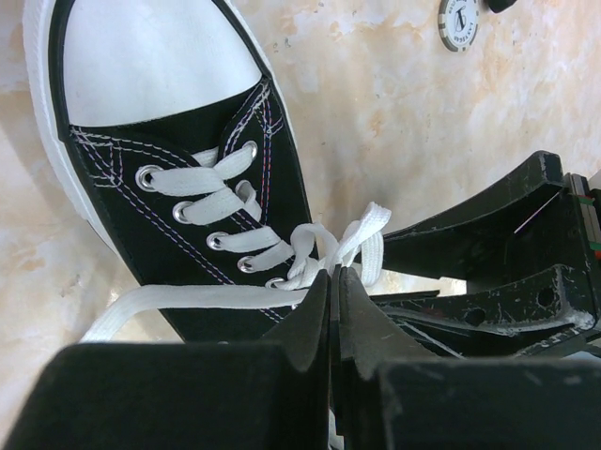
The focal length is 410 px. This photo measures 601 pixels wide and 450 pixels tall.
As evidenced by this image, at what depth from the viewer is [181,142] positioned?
0.472 ft

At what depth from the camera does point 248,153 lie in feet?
0.524

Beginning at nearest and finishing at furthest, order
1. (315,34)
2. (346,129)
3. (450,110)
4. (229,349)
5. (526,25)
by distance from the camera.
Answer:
(229,349)
(315,34)
(346,129)
(450,110)
(526,25)

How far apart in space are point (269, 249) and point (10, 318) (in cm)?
10.0

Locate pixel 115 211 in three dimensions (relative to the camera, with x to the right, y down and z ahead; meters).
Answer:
(-0.063, -0.005, 0.144)

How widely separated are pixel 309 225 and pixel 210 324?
0.059 meters

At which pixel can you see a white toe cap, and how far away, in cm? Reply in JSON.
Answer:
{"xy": [149, 66], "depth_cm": 13.0}

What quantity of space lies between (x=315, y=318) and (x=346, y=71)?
0.167m

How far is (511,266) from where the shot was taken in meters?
0.197

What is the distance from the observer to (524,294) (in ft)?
0.503

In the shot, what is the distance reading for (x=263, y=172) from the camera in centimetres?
17.5

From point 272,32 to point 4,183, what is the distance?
4.94 inches

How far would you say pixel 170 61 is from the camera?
134 mm

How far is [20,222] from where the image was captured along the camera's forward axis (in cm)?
15.6

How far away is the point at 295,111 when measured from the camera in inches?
8.24

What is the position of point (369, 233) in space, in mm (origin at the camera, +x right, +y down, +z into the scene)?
(27, 3, 153)

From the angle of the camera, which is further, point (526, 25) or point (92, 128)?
point (526, 25)

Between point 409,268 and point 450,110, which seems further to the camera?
point 450,110
